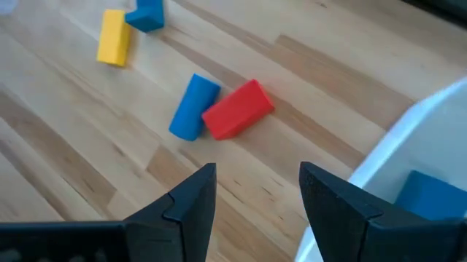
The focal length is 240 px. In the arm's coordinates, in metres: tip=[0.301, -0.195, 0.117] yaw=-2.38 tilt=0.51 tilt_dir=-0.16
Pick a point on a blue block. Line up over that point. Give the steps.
Blue block: pixel (203, 89)
Going straight down, the gripper lands at: (291, 156)
Offset right in the image ≈ -0.079 m
Offset up in the image ≈ 0.064 m
Image right, in the arm's axes = (cos(yaw), sin(yaw)) = (cos(-2.38), sin(-2.38)) = (-0.724, -0.690)
Image up, in the arm's axes = (-sin(yaw), cos(yaw)) = (0.690, -0.724)
Move = offset right · image right + offset up · image up = -0.079 · (-0.724, -0.690) + 0.064 · (0.690, -0.724) = (0.101, 0.008) m
New position = tip + move = (0.301, -0.195) + (0.101, 0.008) = (0.402, -0.187) m
Length of the move = √(0.101² + 0.008²) = 0.101 m
Already lined up (within 0.02 m)? 0.101 ≥ 0.02, so no
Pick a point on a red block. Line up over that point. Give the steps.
Red block: pixel (241, 109)
Going straight down, the gripper lands at: (291, 156)
Offset right in the image ≈ -0.040 m
Offset up in the image ≈ 0.044 m
Image right, in the arm's axes = (cos(yaw), sin(yaw)) = (cos(-2.38), sin(-2.38)) = (-0.724, -0.690)
Image up, in the arm's axes = (-sin(yaw), cos(yaw)) = (0.690, -0.724)
Move = offset right · image right + offset up · image up = -0.040 · (-0.724, -0.690) + 0.044 · (0.690, -0.724) = (0.059, -0.004) m
New position = tip + move = (0.301, -0.195) + (0.059, -0.004) = (0.360, -0.199) m
Length of the move = √(0.059² + (-0.004)²) = 0.059 m
Already lined up (within 0.02 m)? 0.059 ≥ 0.02, so no
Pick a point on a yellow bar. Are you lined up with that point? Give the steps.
Yellow bar: pixel (114, 41)
Going straight down, the gripper lands at: (291, 156)
Offset right in the image ≈ -0.195 m
Offset up in the image ≈ 0.130 m
Image right, in the arm's axes = (cos(yaw), sin(yaw)) = (cos(-2.38), sin(-2.38)) = (-0.724, -0.690)
Image up, in the arm's axes = (-sin(yaw), cos(yaw)) = (0.690, -0.724)
Move = offset right · image right + offset up · image up = -0.195 · (-0.724, -0.690) + 0.130 · (0.690, -0.724) = (0.231, 0.040) m
New position = tip + move = (0.301, -0.195) + (0.231, 0.040) = (0.532, -0.155) m
Length of the move = √(0.231² + 0.040²) = 0.234 m
Lined up (within 0.02 m)? 0.234 ≥ 0.02, so no
